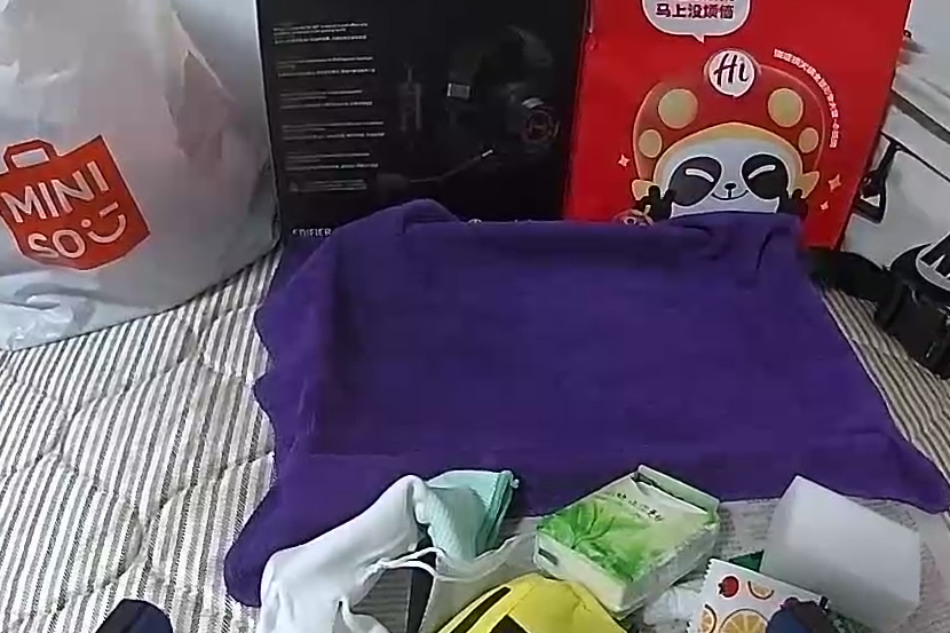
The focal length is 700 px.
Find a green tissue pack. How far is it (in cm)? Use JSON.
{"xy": [625, 533], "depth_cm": 29.6}
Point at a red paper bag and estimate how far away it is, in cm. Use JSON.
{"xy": [734, 69], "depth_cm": 41.0}
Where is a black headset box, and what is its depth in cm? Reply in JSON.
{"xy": [418, 69], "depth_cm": 41.5}
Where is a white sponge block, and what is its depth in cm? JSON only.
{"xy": [847, 548], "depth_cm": 29.7}
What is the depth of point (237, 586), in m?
0.308
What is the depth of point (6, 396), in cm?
40.0
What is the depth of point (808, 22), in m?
0.382
